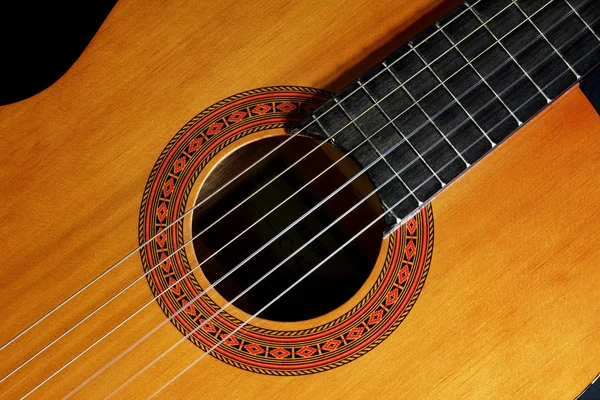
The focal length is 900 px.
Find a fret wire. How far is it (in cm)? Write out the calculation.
Pixel: (431, 121)
Edge pixels: (390, 71), (468, 166)
Apparent size = sqrt((468 - 390)**2 + (166 - 71)**2) = 123 px
Actual size ~ 5.2 cm
Depth = focal length * actual size / apparent size = 900 * 5.2 / 123 = 38.0 cm
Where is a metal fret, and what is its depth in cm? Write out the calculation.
Pixel: (378, 153)
Edge pixels: (335, 98), (419, 204)
Apparent size = sqrt((419 - 335)**2 + (204 - 98)**2) = 135 px
Actual size ~ 5.7 cm
Depth = focal length * actual size / apparent size = 900 * 5.7 / 135 = 38.0 cm
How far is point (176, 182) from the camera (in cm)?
37.8
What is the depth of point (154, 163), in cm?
37.9
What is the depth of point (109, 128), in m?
0.379
